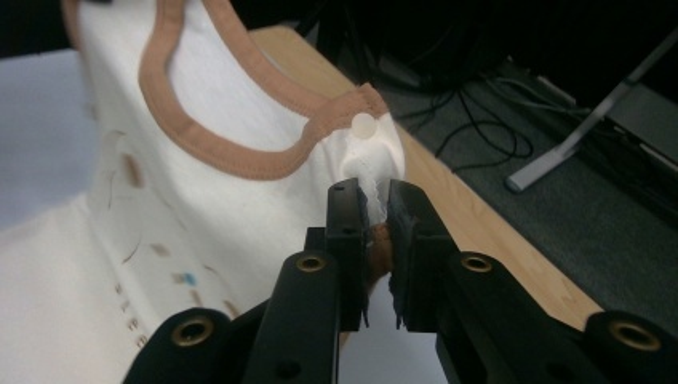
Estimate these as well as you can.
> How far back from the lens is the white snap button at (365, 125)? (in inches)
3.9 inches
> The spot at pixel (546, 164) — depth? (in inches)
56.3 inches
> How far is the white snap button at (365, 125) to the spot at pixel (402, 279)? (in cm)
4.3 centimeters
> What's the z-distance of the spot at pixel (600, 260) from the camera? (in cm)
122.5 centimeters
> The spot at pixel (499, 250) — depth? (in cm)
38.2 centimeters
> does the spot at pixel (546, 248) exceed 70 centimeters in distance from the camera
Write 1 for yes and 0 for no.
1
